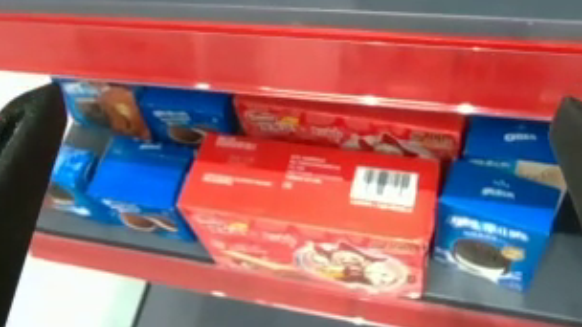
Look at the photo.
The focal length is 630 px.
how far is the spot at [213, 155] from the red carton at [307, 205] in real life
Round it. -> Just about 11 cm.
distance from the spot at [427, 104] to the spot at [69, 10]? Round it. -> Estimated: 21 cm.
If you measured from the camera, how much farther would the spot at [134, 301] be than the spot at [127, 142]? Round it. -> By about 53 cm.
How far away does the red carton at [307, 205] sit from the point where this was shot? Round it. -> Roughly 58 cm from the viewpoint.
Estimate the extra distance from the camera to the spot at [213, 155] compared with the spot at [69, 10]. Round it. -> Something like 27 cm.
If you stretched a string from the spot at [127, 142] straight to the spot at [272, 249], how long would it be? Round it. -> roughly 23 cm
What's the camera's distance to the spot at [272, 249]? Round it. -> It's about 64 cm away.
